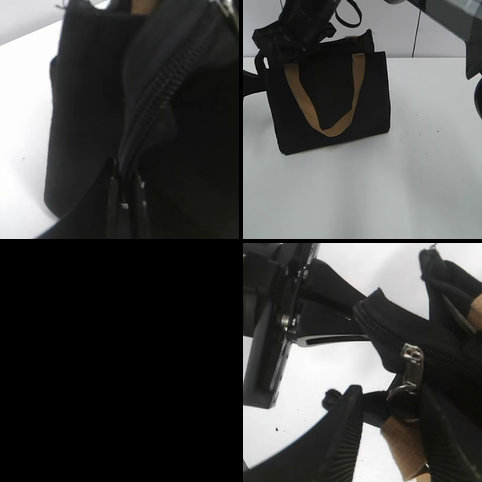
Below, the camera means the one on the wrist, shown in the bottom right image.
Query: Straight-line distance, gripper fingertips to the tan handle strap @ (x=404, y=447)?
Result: 0.021 m
